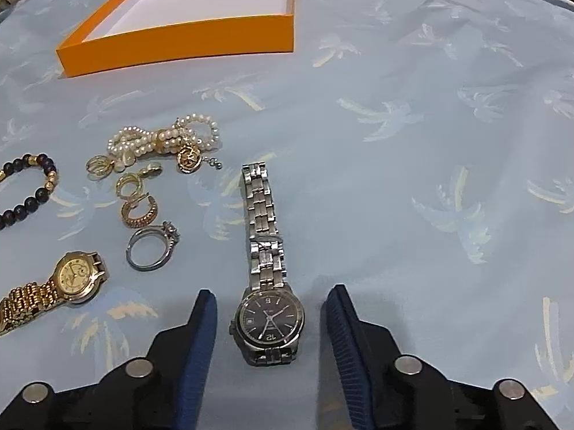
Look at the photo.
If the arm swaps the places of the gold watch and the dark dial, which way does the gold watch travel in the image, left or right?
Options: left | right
right
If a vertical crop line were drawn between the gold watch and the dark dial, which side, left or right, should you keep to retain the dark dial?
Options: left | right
right
